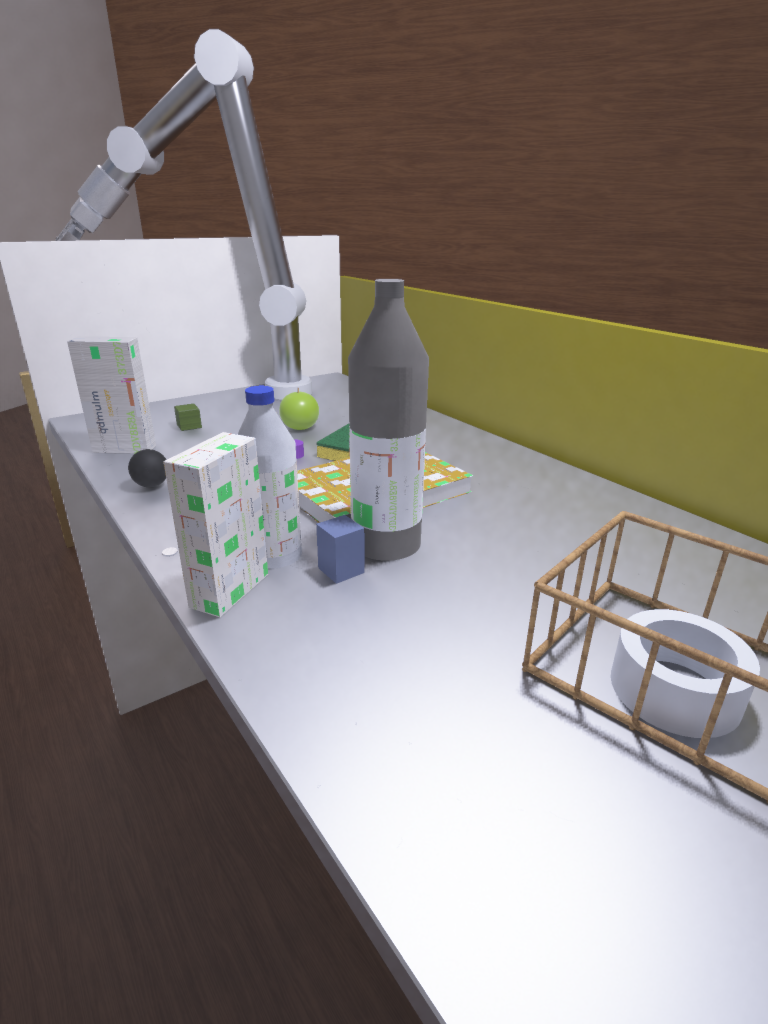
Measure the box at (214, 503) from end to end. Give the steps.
True size ~ 17.7 cm
Edge pixels: (208, 439), (225, 612)
Size in the image = sqrt((225 - 208)**2 + (612 - 439)**2) = 174 px
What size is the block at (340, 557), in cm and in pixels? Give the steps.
True size ~ 7.4 cm
Edge pixels: (339, 516), (342, 581)
Size in the image = sqrt((342 - 339)**2 + (581 - 516)**2) = 65 px
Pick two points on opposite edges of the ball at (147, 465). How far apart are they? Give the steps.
True size ~ 5.4 cm
Edge pixels: (147, 449), (147, 486)
Size in the image = 486 - 449 = 37 px
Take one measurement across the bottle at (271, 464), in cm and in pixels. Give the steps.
True size ~ 20.9 cm
Edge pixels: (254, 386), (294, 561)
Size in the image = sqrt((294 - 254)**2 + (561 - 386)**2) = 180 px
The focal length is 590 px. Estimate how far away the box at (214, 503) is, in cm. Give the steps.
Depth = focal length * true size / size in the image = 590 * 17.7 / 174 = 60.0 cm
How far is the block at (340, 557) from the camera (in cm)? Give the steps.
Depth = focal length * true size / size in the image = 590 * 7.4 / 65 = 67.2 cm
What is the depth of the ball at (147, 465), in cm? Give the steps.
Depth = focal length * true size / size in the image = 590 * 5.4 / 37 = 86.1 cm
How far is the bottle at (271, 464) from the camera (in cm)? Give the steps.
Depth = focal length * true size / size in the image = 590 * 20.9 / 180 = 68.5 cm
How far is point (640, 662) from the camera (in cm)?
48.9
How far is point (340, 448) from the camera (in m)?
0.973
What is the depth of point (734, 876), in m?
0.381
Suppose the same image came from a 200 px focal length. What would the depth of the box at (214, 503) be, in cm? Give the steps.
Depth = focal length * true size / size in the image = 200 * 17.7 / 174 = 20.3 cm
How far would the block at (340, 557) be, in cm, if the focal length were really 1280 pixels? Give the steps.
Depth = focal length * true size / size in the image = 1280 * 7.4 / 65 = 145.7 cm
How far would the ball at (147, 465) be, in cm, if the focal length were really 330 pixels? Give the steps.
Depth = focal length * true size / size in the image = 330 * 5.4 / 37 = 48.2 cm
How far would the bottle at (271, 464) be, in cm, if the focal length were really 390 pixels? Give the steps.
Depth = focal length * true size / size in the image = 390 * 20.9 / 180 = 45.3 cm
